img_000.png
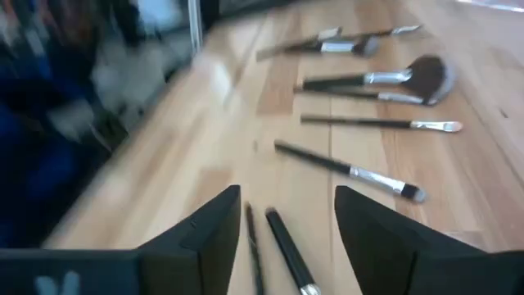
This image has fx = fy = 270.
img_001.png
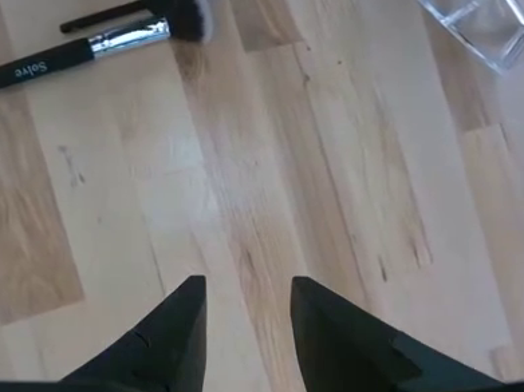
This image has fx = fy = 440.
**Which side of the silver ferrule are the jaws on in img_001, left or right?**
Right

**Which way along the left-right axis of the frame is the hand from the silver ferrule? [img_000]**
Left

